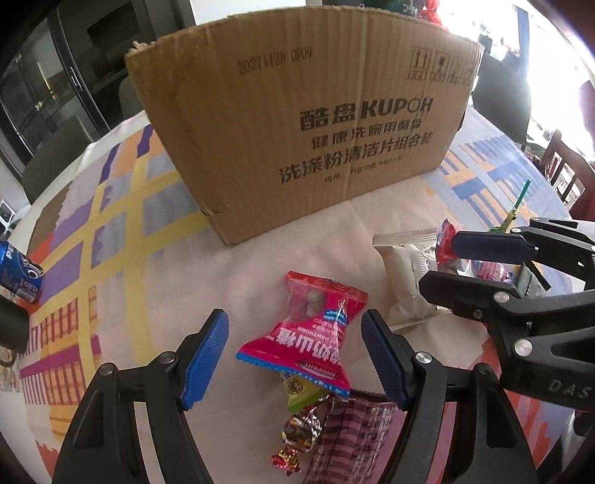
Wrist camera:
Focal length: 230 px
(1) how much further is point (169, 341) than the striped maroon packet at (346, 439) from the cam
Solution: 1.7 inches
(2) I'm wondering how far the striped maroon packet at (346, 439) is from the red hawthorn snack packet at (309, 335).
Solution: 2.9 inches
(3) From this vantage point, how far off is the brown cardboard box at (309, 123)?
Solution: 4.1 inches
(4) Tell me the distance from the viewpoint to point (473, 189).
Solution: 7.3 inches
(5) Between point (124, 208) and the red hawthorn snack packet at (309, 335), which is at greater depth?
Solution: point (124, 208)
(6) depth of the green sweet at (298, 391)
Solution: 4.3 inches
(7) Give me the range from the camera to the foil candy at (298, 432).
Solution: 3.8 inches
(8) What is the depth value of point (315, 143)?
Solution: 4.6 inches
